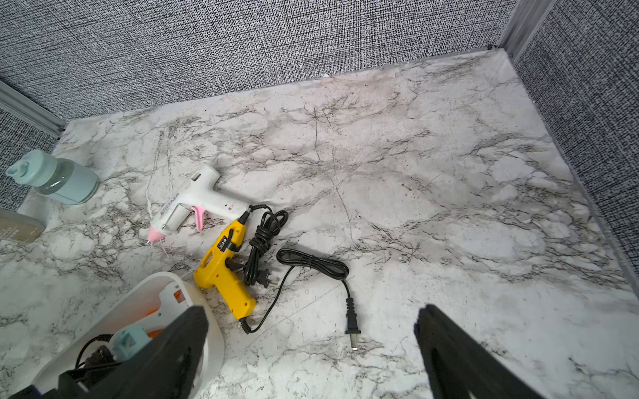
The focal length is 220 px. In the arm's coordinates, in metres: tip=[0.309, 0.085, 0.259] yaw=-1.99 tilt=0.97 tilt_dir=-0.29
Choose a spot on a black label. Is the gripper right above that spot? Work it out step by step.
Black label: at (222, 245)
Going straight down, the gripper lands at: (343, 323)
Error right in the picture ≈ -0.185 m
Error up in the picture ≈ 0.101 m
Picture right, in the arm's axes = (cos(yaw), sin(yaw)) = (cos(-1.99), sin(-1.99)) = (-0.407, -0.913)
Picture up, in the arm's axes = (-sin(yaw), cos(yaw)) = (0.913, -0.407)
Move = error right × picture right + error up × picture up = -0.185 × (-0.407, -0.913) + 0.101 × (0.913, -0.407) = (0.168, 0.128) m
New position = tip + move = (0.309, 0.085) + (0.168, 0.128) = (0.477, 0.213) m
Distance to move = √(0.168² + 0.128²) = 0.211 m
Lined up (within 0.02 m)? 0.211 ≥ 0.02, so no
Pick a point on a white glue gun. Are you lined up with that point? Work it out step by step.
White glue gun: at (204, 201)
Going straight down, the gripper lands at: (343, 323)
Error right in the picture ≈ -0.237 m
Error up in the picture ≈ 0.177 m
Picture right, in the arm's axes = (cos(yaw), sin(yaw)) = (cos(-1.99), sin(-1.99)) = (-0.407, -0.913)
Picture up, in the arm's axes = (-sin(yaw), cos(yaw)) = (0.913, -0.407)
Move = error right × picture right + error up × picture up = -0.237 × (-0.407, -0.913) + 0.177 × (0.913, -0.407) = (0.258, 0.144) m
New position = tip + move = (0.309, 0.085) + (0.258, 0.144) = (0.567, 0.229) m
Distance to move = √(0.258² + 0.144²) = 0.295 m
Lined up (within 0.02 m)? 0.295 ≥ 0.02, so no
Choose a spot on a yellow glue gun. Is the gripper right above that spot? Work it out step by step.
Yellow glue gun: at (224, 276)
Going straight down, the gripper lands at: (343, 323)
Error right in the picture ≈ -0.178 m
Error up in the picture ≈ 0.058 m
Picture right, in the arm's axes = (cos(yaw), sin(yaw)) = (cos(-1.99), sin(-1.99)) = (-0.407, -0.913)
Picture up, in the arm's axes = (-sin(yaw), cos(yaw)) = (0.913, -0.407)
Move = error right × picture right + error up × picture up = -0.178 × (-0.407, -0.913) + 0.058 × (0.913, -0.407) = (0.125, 0.139) m
New position = tip + move = (0.309, 0.085) + (0.125, 0.139) = (0.434, 0.224) m
Distance to move = √(0.125² + 0.139²) = 0.187 m
Lined up (within 0.02 m)? 0.187 ≥ 0.02, so no
